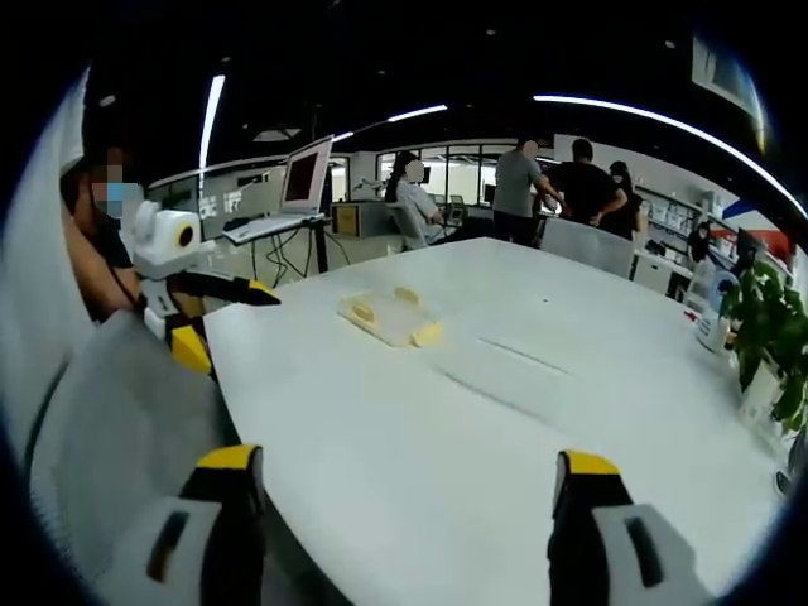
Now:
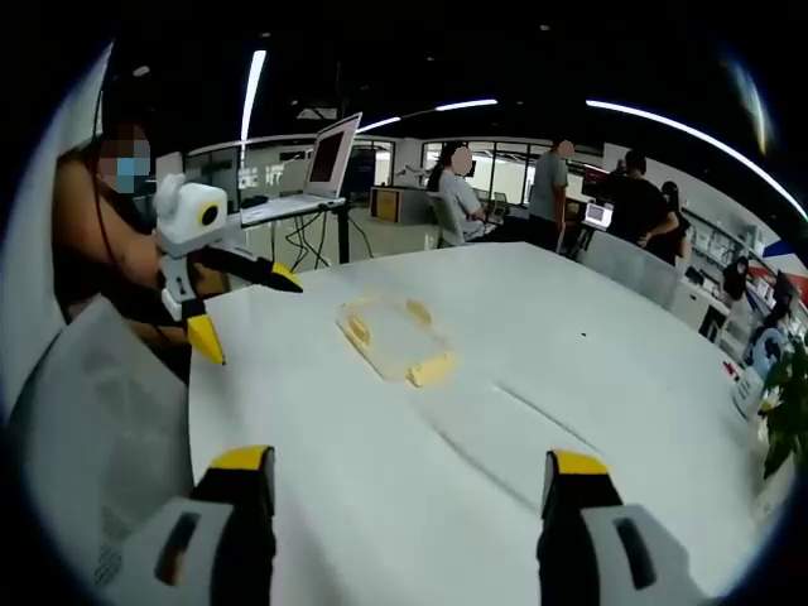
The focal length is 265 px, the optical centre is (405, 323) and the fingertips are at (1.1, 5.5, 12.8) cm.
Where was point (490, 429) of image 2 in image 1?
[485, 368]
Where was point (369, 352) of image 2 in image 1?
[374, 328]
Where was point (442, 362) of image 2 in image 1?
[435, 329]
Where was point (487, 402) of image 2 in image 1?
[478, 351]
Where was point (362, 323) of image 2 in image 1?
[366, 307]
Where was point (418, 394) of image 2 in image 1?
[421, 352]
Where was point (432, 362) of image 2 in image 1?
[427, 329]
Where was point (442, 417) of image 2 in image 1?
[443, 364]
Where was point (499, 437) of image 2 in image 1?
[493, 373]
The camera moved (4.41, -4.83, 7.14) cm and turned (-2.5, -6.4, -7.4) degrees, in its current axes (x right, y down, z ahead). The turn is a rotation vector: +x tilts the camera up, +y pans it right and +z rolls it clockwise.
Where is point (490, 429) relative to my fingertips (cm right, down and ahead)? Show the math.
Same point in image 1: (485, 368)
Lens distortion: too large to triangulate
Estimated depth ≈ 24.2 cm
Right of the camera ≈ 8.5 cm
Down from the camera ≈ 10.7 cm
From the fingertips = (right, down, depth) - fingertips = (8.5, 10.7, 24.2) - (1.1, 5.5, 12.8) = (7.4, 5.2, 11.4) cm
Between the fingers? no
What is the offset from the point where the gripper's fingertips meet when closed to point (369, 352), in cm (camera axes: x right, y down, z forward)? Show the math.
Same point in image 1: (374, 328)
Lens distortion: small
With the camera's turn undone = (374, 328) rotated by (2.5, 6.4, 7.4) degrees = (404, 314)
Parallax in y = 314 - 352 = -38 px
Pixels from centre = 314 - 323 = -9 px
Depth = (focal length × move down - pixels from centre × move ahead) / parallax = (265 × (-4.83) - (-9) × 7.14) / (-38) = (-1279.95 - (-64.26)) / (-38) = -1215.69 / (-38) = 32.0 cm
Right of the camera ≈ -4.5 cm
Down from the camera ≈ 3.6 cm
From the fingertips = (right, down, depth) - fingertips = (-4.5, 3.6, 32.0) - (1.1, 5.5, 12.8) = (-5.6, -1.9, 19.2) cm
Between the fingers? no
